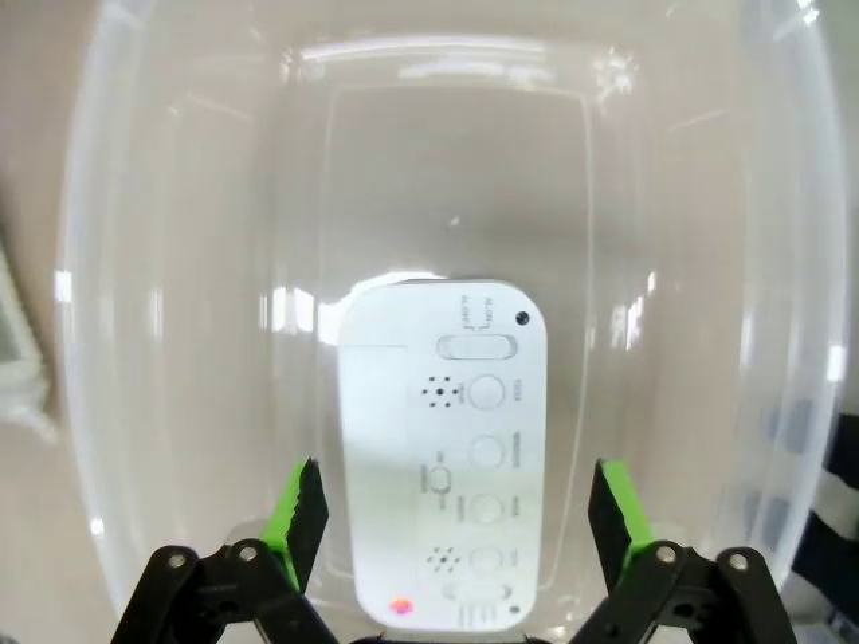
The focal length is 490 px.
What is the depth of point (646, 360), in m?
0.199
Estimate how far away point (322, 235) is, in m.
0.206
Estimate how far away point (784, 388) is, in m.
0.194
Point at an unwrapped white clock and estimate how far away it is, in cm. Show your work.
Pixel: (444, 450)
Endpoints: (342, 455), (544, 455)
Apparent size = 544 - 342 = 202 px
True size: about 6.9 cm
Depth = focal length * true size / apparent size = 490 * 6.9 / 202 = 16.7 cm
